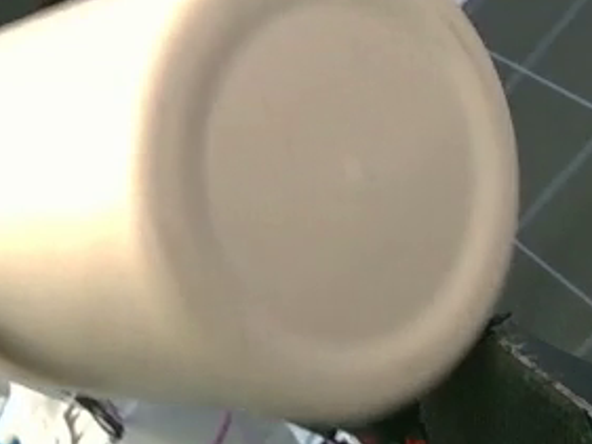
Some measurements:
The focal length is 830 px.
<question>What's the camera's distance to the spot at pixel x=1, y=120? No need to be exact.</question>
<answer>approximately 11 cm</answer>
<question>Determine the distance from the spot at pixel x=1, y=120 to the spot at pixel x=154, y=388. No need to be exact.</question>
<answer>approximately 4 cm</answer>
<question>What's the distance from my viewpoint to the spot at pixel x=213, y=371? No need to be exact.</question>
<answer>approximately 9 cm</answer>
